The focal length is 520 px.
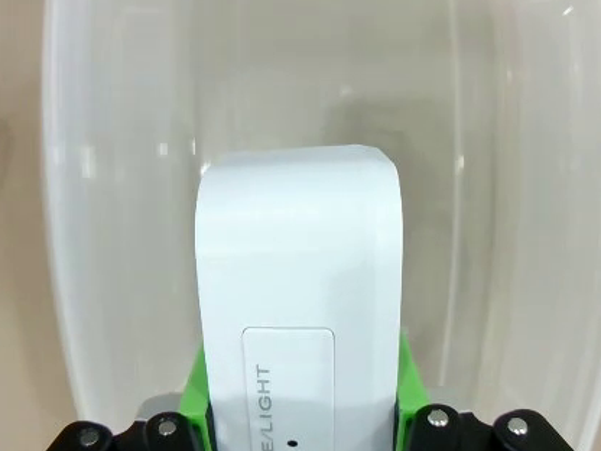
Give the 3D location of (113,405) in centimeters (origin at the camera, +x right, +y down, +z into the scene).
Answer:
(-8.1, 7.9, 21.1)

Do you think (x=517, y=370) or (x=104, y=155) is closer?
(x=104, y=155)

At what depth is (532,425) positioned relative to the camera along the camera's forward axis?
0.323ft

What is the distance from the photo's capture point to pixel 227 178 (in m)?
0.11

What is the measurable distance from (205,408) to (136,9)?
0.596 feet

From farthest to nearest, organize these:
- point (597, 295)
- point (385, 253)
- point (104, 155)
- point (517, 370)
point (517, 370), point (104, 155), point (597, 295), point (385, 253)

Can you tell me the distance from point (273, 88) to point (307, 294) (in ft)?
0.60

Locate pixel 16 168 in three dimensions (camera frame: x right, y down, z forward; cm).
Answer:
(-17.6, -3.4, 29.2)

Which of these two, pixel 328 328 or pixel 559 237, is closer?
pixel 328 328

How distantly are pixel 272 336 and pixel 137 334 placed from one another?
21.8 cm

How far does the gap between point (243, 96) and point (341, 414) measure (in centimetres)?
19.6

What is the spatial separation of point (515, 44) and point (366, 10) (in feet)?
0.26

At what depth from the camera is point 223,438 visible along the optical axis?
0.384ft

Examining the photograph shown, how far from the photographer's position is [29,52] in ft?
0.91

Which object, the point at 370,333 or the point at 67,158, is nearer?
the point at 370,333

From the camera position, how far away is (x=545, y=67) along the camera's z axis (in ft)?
0.72

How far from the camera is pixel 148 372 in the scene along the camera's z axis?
0.31 meters

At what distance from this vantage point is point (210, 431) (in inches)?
4.49

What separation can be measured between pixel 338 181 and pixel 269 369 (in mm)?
43

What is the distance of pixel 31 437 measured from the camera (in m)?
0.34

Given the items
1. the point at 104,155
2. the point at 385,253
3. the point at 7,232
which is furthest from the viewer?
the point at 7,232

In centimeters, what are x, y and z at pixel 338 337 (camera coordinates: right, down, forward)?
(0.8, 2.4, 10.9)

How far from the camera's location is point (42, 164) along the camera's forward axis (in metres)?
0.29
